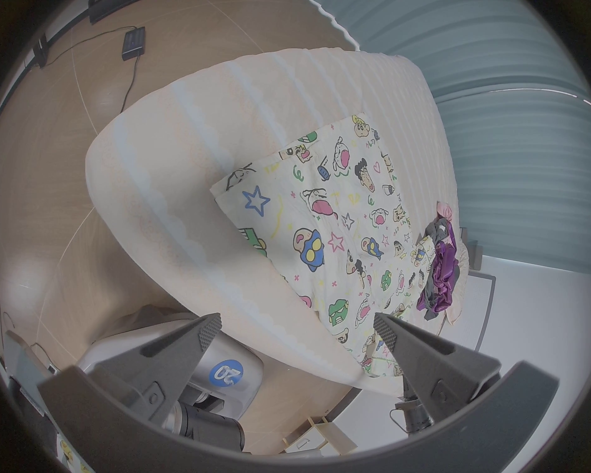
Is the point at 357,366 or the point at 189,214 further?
the point at 357,366

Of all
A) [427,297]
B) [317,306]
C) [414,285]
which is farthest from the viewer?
[427,297]

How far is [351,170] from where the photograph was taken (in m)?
0.242

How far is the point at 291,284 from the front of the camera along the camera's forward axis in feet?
0.634

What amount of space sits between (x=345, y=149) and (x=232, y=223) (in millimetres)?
205

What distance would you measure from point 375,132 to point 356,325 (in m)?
0.375

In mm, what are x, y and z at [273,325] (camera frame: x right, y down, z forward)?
(-29, 113, 190)

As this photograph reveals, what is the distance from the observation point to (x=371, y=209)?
275mm

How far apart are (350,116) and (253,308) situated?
1.101 ft

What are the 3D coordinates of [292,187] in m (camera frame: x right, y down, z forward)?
(-0.003, -0.057, 0.184)

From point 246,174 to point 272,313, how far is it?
6.28 inches

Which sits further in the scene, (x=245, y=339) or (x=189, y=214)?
(x=245, y=339)

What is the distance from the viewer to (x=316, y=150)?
204 mm

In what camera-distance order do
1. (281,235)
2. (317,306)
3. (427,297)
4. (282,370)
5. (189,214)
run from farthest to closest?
(282,370) > (427,297) > (317,306) > (281,235) > (189,214)

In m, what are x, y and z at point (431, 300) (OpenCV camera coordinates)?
(0.536, 0.251, 0.495)

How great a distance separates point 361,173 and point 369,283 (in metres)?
0.202

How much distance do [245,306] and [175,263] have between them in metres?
0.087

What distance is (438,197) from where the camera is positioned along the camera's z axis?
54.4cm

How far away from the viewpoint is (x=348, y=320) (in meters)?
0.253

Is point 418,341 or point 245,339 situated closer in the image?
point 418,341

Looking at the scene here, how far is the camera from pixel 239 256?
0.531ft

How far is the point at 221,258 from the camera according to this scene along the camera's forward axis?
0.502ft

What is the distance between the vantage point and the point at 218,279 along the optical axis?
15.4 cm
